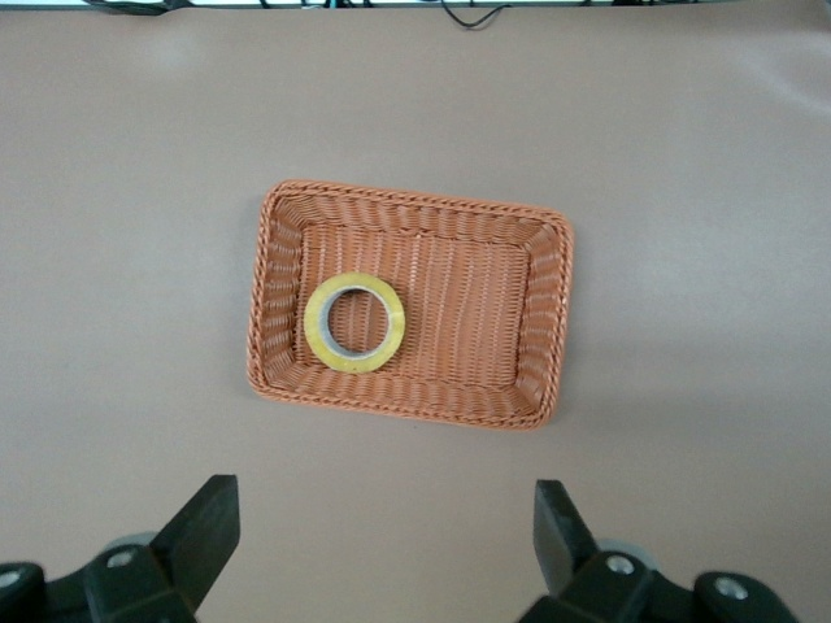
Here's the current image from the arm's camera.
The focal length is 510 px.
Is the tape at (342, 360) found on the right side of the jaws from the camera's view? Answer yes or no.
no

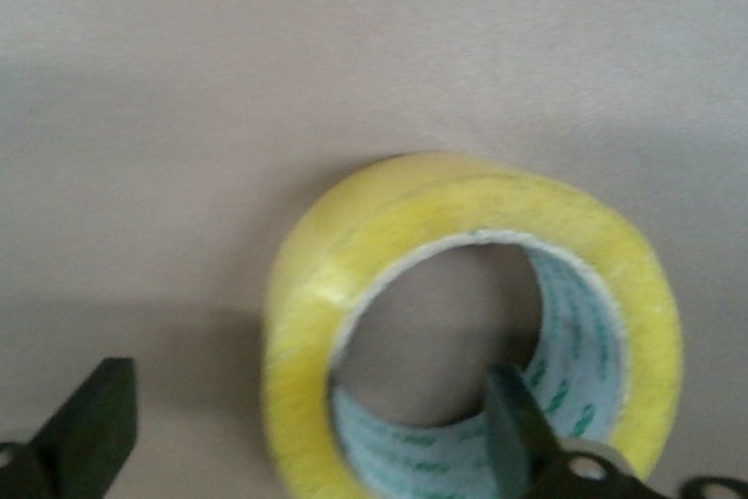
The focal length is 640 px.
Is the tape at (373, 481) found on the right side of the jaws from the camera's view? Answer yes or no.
yes

